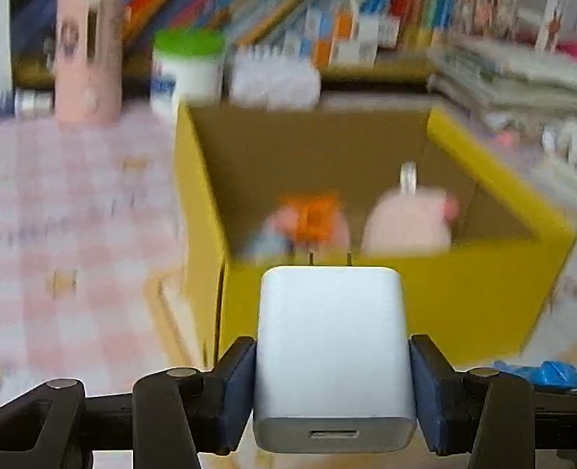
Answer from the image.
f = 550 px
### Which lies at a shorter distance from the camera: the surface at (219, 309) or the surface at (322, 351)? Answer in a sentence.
The surface at (322, 351) is nearer.

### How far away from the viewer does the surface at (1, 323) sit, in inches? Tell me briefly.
Somewhere near 14 inches.

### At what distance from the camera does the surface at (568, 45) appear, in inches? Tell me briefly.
About 39 inches.

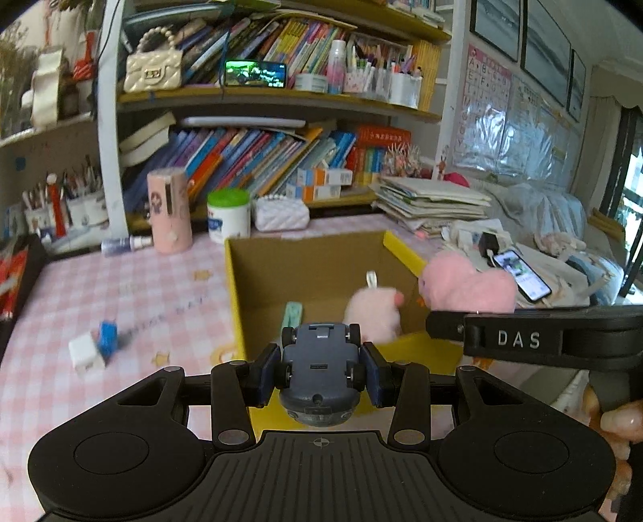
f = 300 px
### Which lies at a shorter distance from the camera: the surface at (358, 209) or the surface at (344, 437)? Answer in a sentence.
The surface at (344, 437) is nearer.

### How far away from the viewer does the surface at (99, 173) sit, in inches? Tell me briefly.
Somewhere near 25 inches.

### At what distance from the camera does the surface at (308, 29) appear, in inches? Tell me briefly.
About 23 inches.

